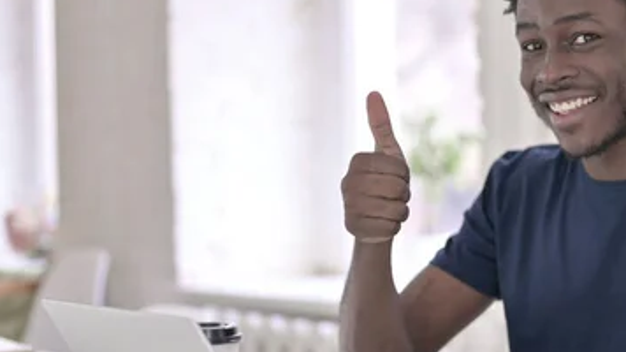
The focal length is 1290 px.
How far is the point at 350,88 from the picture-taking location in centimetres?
324

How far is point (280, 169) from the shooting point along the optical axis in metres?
3.32

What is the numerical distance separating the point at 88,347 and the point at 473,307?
2.39ft

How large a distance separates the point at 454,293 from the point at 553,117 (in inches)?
14.6

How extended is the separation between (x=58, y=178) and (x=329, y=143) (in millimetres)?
854

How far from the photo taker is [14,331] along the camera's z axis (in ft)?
12.0

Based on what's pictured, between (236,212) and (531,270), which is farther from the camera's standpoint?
(236,212)

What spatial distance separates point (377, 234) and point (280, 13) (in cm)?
179

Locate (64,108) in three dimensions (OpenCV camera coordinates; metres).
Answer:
(-0.69, -0.19, 3.64)

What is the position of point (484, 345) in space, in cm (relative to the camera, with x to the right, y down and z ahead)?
(32, 31, 238)

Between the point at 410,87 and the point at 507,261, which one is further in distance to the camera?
the point at 410,87

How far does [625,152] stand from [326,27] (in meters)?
1.76

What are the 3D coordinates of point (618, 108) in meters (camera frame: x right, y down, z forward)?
(0.37, -0.08, 1.54)

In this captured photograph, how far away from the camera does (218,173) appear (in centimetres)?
326

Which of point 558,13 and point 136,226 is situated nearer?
point 558,13

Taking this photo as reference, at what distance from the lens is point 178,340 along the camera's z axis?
1072 mm

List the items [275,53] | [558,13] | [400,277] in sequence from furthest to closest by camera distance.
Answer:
[275,53]
[400,277]
[558,13]

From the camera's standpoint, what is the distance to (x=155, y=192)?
330cm

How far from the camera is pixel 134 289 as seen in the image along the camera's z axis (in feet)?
11.1

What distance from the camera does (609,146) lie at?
157 cm

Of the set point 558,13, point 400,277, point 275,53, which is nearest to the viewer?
point 558,13

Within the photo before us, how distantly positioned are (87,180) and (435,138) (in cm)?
107

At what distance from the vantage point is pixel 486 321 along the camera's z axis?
2398mm
